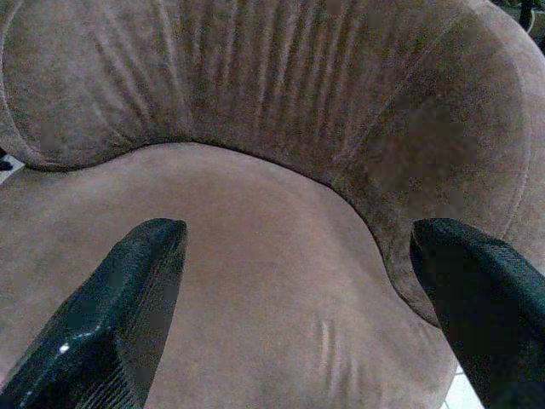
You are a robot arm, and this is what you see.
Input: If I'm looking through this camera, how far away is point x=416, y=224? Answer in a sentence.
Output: From the viewpoint of this photo, point x=416, y=224 is 10.4 cm away.
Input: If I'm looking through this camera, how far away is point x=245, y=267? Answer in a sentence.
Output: From the viewpoint of this photo, point x=245, y=267 is 49.1 cm away.
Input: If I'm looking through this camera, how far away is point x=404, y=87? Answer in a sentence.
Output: From the viewpoint of this photo, point x=404, y=87 is 51.3 cm away.
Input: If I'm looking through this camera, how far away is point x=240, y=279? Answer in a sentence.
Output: From the viewpoint of this photo, point x=240, y=279 is 47.6 cm away.
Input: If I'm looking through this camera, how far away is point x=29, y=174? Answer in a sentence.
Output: From the viewpoint of this photo, point x=29, y=174 is 59.2 cm away.
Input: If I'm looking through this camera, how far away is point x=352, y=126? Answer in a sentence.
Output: From the viewpoint of this photo, point x=352, y=126 is 57.5 cm away.
